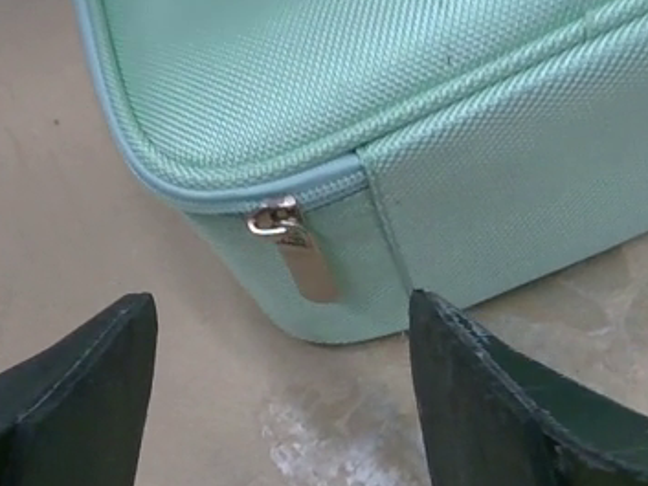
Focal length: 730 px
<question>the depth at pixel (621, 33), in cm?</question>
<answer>15.4 cm</answer>
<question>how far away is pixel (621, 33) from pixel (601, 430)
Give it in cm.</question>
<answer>10.4 cm</answer>
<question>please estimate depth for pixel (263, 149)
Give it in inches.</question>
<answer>6.2 in</answer>
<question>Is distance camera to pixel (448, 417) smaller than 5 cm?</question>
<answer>nope</answer>
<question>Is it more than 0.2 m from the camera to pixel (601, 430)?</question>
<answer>nope</answer>
